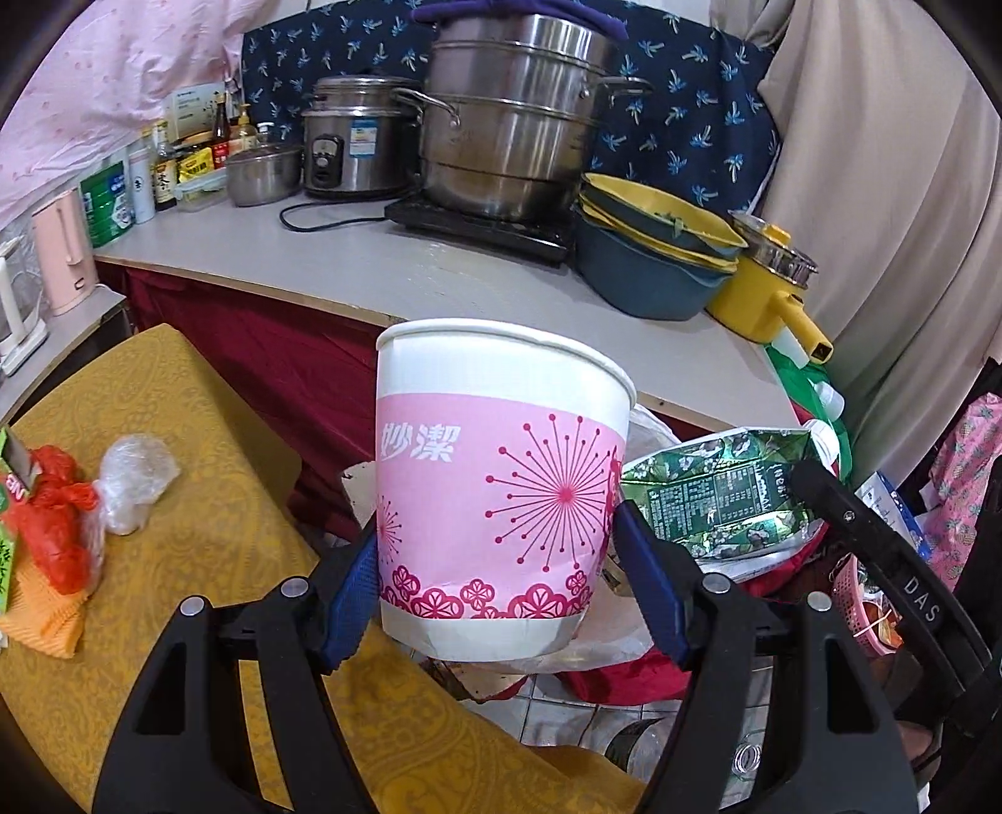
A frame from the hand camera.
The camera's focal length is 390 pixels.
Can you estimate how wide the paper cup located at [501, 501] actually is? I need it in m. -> About 0.066 m across.
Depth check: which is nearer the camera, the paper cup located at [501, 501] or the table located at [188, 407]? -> The paper cup is nearer the lens.
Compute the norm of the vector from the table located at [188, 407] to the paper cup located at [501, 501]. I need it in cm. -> 34.2 cm or so.
